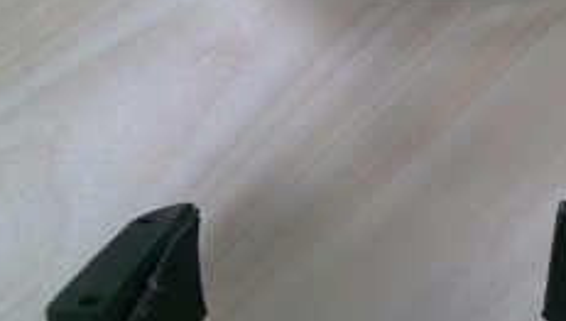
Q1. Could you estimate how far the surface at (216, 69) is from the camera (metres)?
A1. 0.142 metres

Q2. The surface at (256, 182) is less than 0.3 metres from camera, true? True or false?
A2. true

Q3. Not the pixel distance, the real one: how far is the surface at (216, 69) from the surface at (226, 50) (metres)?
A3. 0.006 metres

